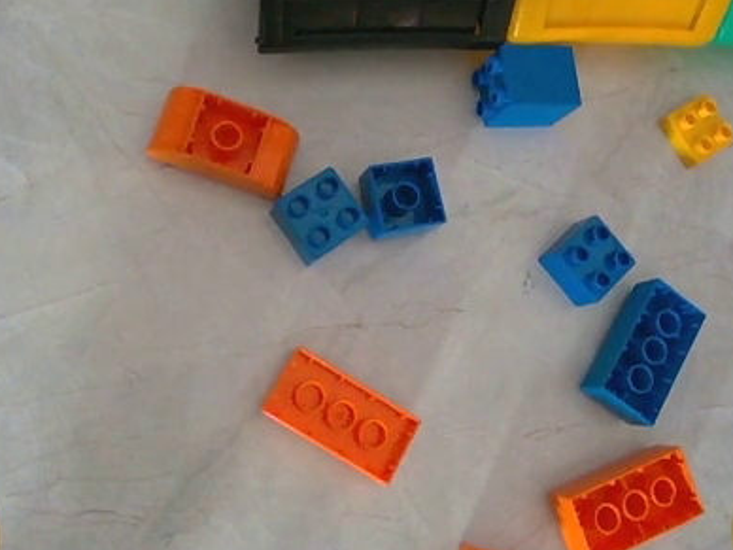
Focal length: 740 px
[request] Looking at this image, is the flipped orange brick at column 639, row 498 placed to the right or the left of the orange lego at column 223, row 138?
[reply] Right.
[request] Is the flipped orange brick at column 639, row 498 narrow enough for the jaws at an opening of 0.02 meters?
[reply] No.
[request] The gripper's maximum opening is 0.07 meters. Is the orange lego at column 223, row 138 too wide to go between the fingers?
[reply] No.
